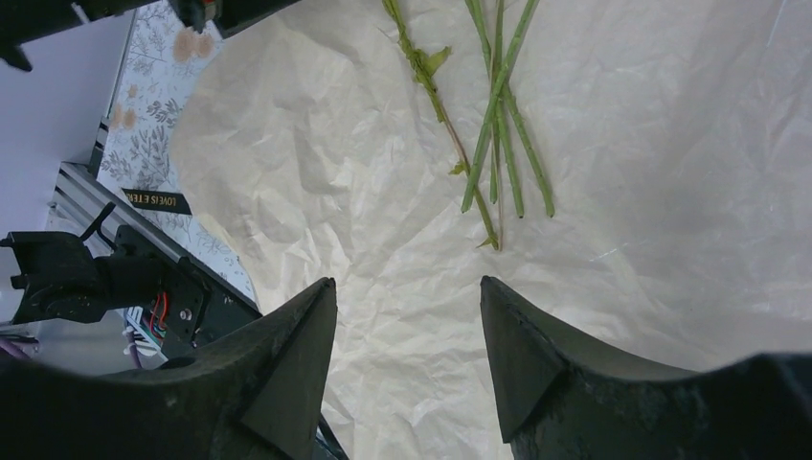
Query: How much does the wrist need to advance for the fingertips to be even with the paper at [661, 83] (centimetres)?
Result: 16.6
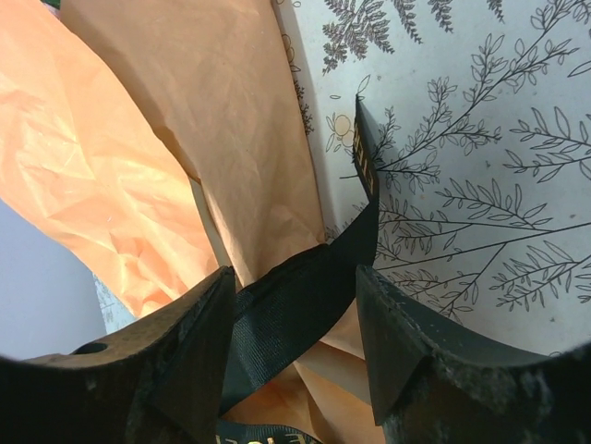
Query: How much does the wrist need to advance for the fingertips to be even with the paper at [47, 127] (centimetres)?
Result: 7.3
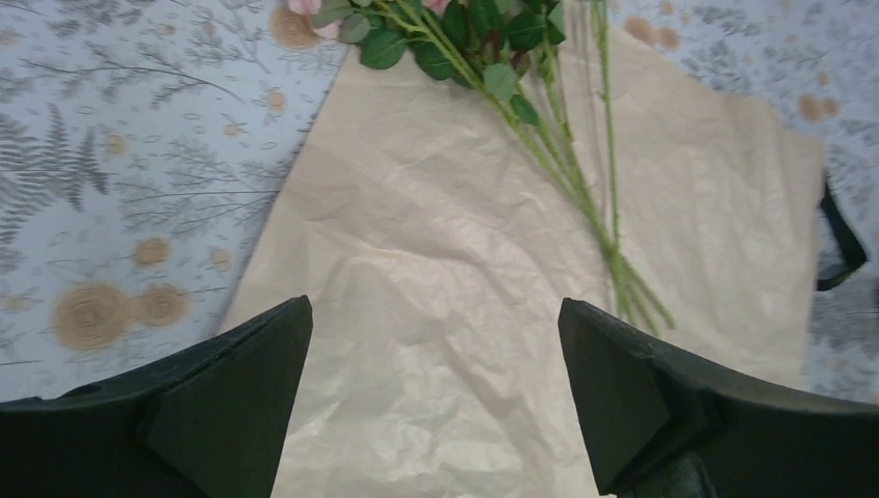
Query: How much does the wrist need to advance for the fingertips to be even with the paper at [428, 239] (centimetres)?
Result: 16.4
